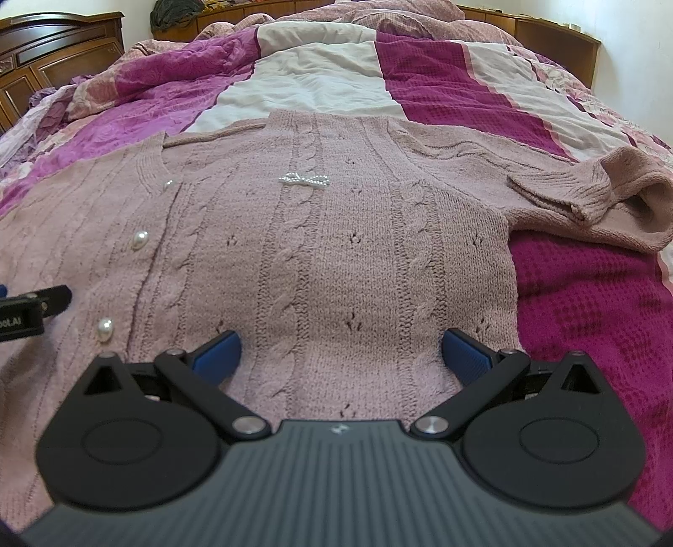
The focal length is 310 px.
From the lens, the small beaded bow near (303,179) is about 21.1 cm away.
In this image, the wooden ledge near (547,30) is behind pixel (324,239) by roughly 113.1 cm.
In this image, the depth of pixel (188,341) is roughly 13.2 cm.
Taking depth into account, the wooden ledge near (547,30) and the small beaded bow near (303,179) are 228.9 cm apart.
The straight-line distance between pixel (563,123) and pixel (188,341) is 46.7 cm.
The 3D distance between pixel (324,239) and pixel (558,88) comes to 75.8 cm.
The depth at pixel (205,399) is 6.1 cm.
From pixel (205,399) to pixel (268,75) it is 63.7 cm.
